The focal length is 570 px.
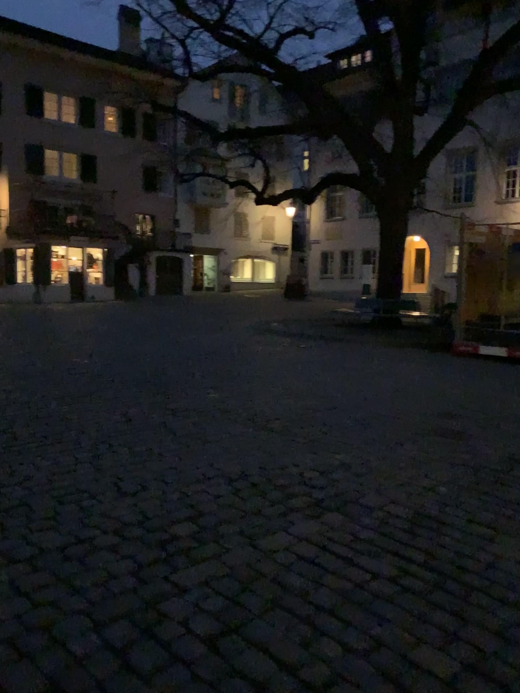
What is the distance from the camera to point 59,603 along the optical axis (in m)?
2.33

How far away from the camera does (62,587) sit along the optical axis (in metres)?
2.44

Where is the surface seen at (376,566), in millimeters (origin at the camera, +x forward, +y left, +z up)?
(2693, -552, -1065)

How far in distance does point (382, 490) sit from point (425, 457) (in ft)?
2.67

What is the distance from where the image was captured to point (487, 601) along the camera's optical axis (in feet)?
8.01

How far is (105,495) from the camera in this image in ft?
11.2

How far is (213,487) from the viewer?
3.61m

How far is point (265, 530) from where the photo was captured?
9.93ft

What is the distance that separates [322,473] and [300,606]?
1.57 meters

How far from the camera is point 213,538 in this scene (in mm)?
2918

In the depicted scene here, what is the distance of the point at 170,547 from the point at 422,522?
4.55 ft

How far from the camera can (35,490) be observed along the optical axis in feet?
11.3

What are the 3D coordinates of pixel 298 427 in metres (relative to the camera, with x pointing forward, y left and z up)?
(4.96, -0.34, -0.77)

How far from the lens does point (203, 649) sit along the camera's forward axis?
2070 mm

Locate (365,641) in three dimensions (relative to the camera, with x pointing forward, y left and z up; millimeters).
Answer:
(2135, -397, -1127)
